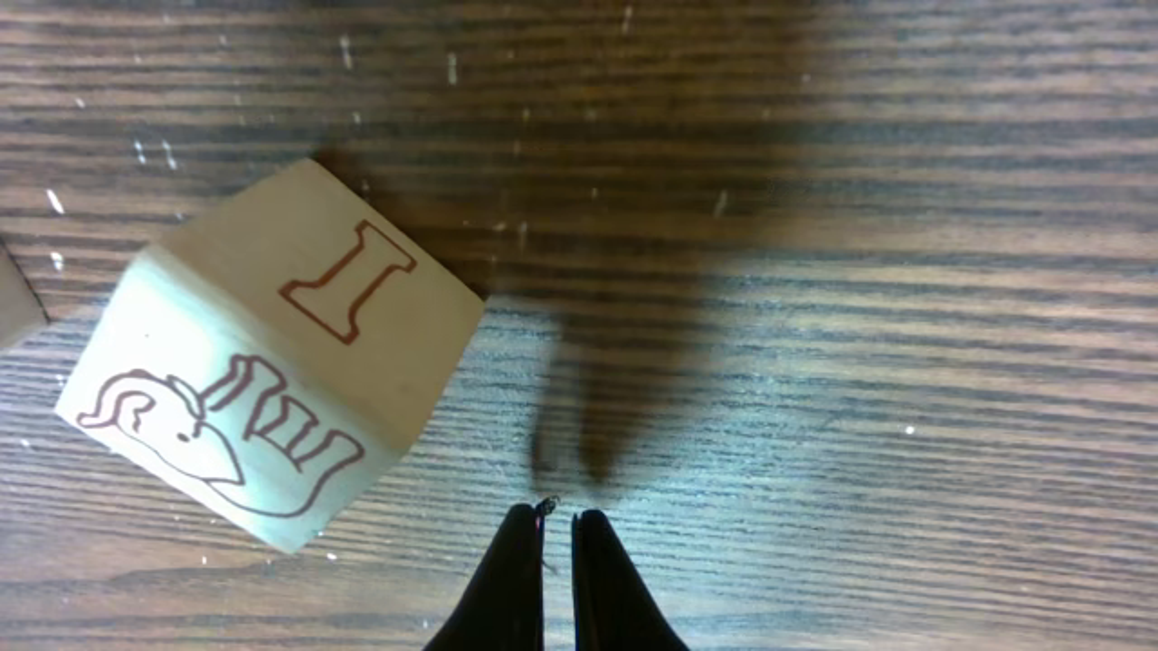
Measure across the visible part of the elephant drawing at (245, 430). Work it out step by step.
Physical size ≈ 2.2 cm
Edges: (130, 371), (331, 475)
Size in pixels = √((331 − 130)² + (475 − 371)²) = 226 px
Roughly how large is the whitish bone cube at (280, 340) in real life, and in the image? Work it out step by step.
Physical size ≈ 3.9 cm
Edges: (188, 493), (363, 203)
Size in pixels = √((363 − 188)² + (493 − 203)²) = 339 px
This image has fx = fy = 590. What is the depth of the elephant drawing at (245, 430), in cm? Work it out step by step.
Depth = focal length × physical size / size in pixels = 590 × 2.2 / 226 = 5.7 cm
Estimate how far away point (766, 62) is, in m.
0.063
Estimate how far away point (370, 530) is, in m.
0.115
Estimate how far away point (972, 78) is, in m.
0.061
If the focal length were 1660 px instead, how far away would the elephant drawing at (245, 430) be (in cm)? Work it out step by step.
Depth = focal length × physical size / size in pixels = 1660 × 2.2 / 226 = 16.2 cm
